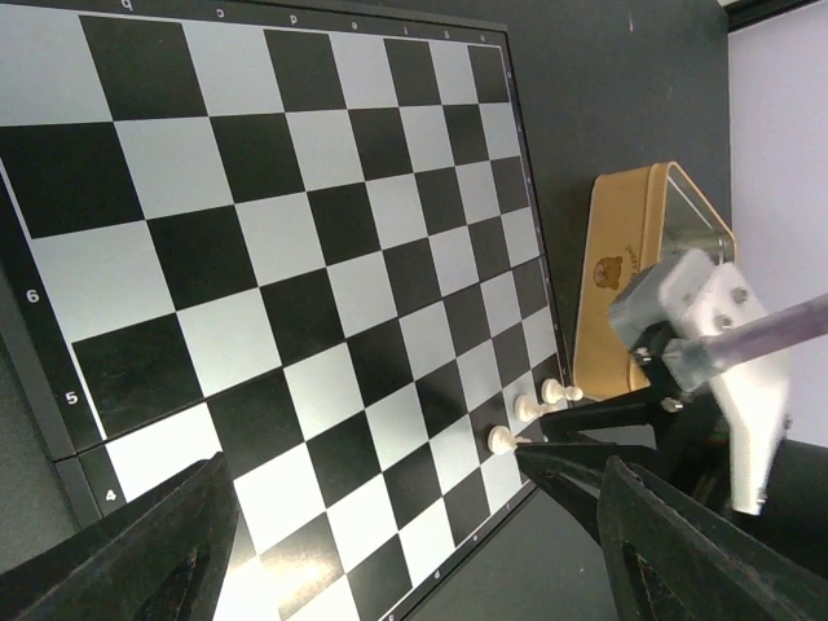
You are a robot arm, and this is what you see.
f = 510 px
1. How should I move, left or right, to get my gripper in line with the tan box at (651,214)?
right
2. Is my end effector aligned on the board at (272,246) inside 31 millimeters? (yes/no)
no
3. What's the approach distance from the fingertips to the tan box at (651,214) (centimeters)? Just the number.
28.8
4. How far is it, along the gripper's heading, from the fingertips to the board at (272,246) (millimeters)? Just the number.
115
